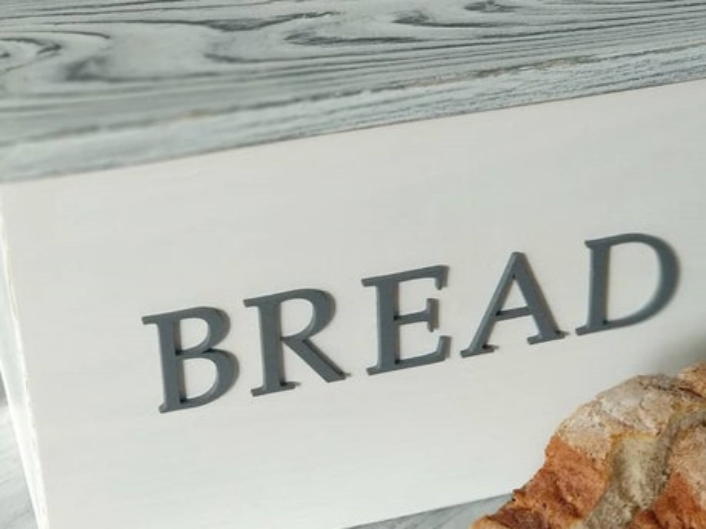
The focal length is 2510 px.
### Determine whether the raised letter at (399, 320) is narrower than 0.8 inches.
no

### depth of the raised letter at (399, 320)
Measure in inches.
42

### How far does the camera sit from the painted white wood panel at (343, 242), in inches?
41

